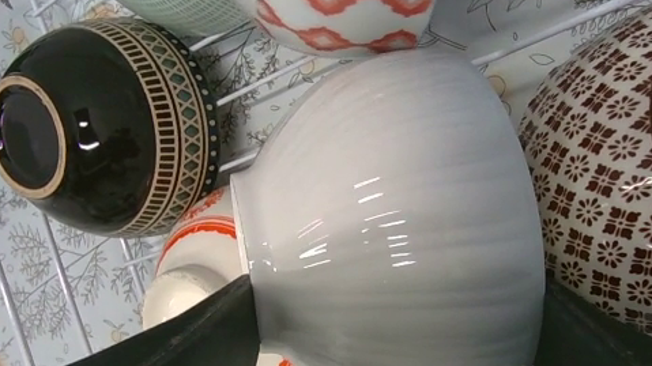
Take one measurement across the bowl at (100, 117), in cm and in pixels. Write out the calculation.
Actual span ≈ 9.7 cm
Edges: (92, 21), (108, 234)
Apparent span = √((108 − 92)² + (234 − 21)²) = 214 px
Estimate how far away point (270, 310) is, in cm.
13.3
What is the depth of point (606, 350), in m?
0.092
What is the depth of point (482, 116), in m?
0.125
